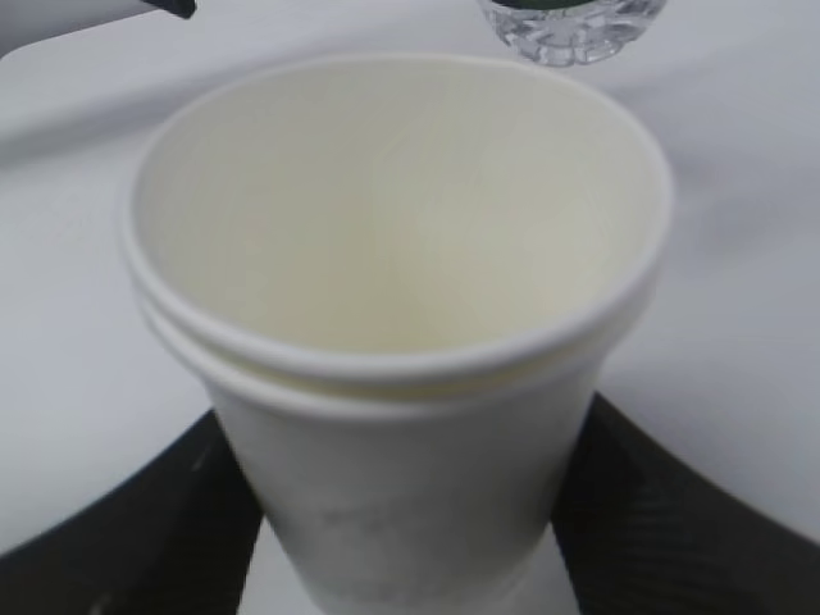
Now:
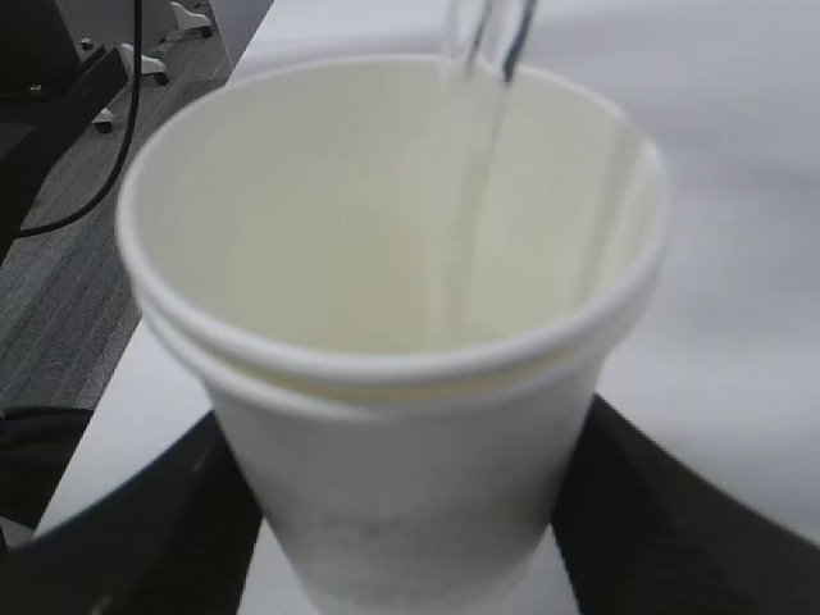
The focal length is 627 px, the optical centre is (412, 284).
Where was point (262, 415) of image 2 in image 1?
on the gripper
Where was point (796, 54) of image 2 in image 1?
[488, 49]
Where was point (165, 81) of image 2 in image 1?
out of view
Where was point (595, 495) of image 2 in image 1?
on the gripper
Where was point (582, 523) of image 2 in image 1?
on the gripper
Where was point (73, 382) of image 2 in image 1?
out of view
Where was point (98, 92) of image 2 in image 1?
out of view
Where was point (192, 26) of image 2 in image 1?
out of view
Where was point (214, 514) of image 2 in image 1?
on the gripper
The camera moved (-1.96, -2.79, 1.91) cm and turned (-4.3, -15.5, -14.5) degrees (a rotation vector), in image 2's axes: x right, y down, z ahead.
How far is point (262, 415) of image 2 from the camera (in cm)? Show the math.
Match in image 1: it moves with the camera, so can't triangulate
Depth ≈ 7.7 cm
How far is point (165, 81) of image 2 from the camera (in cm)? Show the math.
Match in image 1: out of view, so can't triangulate
Depth ≈ 286.4 cm
